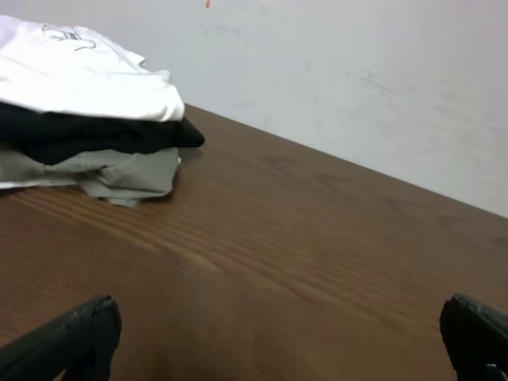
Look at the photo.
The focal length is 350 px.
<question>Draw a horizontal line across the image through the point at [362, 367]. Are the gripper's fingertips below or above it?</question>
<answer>above</answer>
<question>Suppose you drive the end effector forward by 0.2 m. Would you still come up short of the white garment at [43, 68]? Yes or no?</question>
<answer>yes</answer>
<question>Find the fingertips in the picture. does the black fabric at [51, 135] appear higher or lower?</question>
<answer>higher</answer>
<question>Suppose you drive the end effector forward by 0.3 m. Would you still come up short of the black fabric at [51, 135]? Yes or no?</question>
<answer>no</answer>
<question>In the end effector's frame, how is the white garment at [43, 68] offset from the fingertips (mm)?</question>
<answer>left by 207 mm, up by 38 mm and forward by 240 mm</answer>
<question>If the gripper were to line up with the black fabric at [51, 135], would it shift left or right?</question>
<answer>left</answer>
